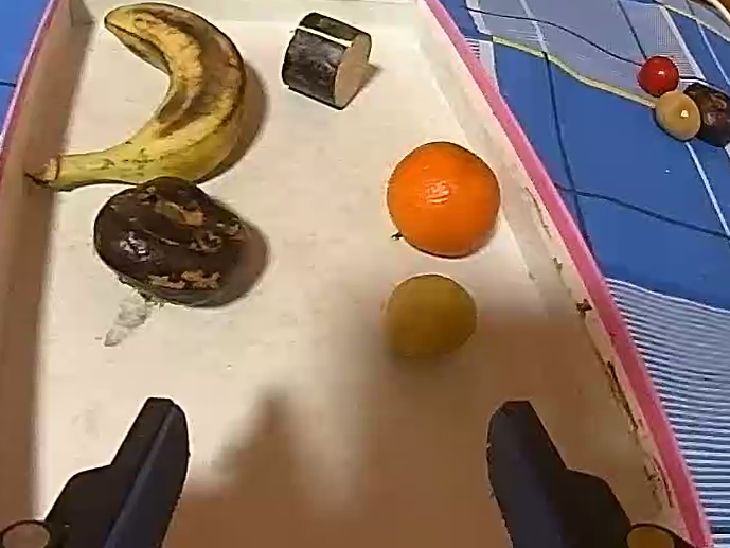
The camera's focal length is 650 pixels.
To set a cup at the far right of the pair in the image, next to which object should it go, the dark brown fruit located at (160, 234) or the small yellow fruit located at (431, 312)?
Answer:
The small yellow fruit.
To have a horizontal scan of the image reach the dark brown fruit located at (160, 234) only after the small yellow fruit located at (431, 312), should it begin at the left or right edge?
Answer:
Right.
